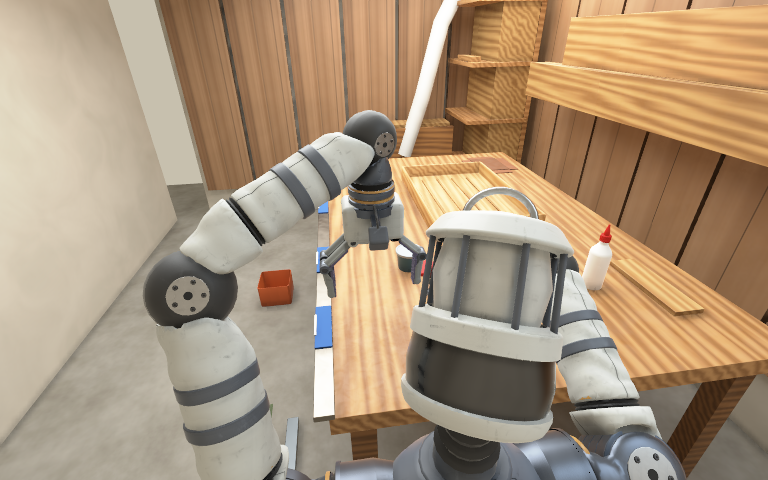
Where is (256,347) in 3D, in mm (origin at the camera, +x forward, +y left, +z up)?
(2125, 729, -614)

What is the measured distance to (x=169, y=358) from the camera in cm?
36.9

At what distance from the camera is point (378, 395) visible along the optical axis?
91.4 cm

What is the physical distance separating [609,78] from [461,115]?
136.6 centimetres

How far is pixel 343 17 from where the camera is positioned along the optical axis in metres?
2.960

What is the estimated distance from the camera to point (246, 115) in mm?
3204

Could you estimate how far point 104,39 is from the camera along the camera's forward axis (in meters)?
2.657

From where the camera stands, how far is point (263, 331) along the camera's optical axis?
88.13 inches

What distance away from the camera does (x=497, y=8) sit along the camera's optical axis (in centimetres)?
259.6

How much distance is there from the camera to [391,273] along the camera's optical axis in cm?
137.7

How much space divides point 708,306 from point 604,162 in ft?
4.271

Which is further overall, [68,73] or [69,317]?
[68,73]

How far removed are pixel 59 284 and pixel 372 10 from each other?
283.3cm

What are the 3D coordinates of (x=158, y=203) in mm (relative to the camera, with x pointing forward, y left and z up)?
(3258, 1977, 320)

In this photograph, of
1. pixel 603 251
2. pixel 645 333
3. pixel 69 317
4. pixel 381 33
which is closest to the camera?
pixel 645 333

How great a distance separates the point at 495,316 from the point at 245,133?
3435mm

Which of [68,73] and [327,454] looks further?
[68,73]

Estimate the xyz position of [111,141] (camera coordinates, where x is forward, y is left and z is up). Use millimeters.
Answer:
(2640, 1935, 699)

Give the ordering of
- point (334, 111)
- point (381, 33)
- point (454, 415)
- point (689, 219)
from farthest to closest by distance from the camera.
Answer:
point (334, 111) > point (381, 33) > point (689, 219) > point (454, 415)

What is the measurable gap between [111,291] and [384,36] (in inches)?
109.88

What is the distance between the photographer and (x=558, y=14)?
8.448 feet

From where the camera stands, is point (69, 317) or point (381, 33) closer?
point (69, 317)

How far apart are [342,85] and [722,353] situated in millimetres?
3016
